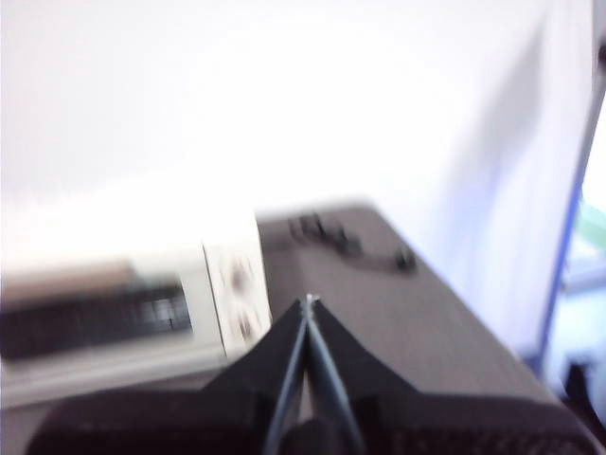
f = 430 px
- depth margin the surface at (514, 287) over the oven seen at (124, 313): 74.1 cm
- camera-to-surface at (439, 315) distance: 65.6 cm
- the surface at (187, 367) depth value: 57.9 cm
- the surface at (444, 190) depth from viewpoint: 106.8 cm
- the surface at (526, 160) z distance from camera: 107.5 cm
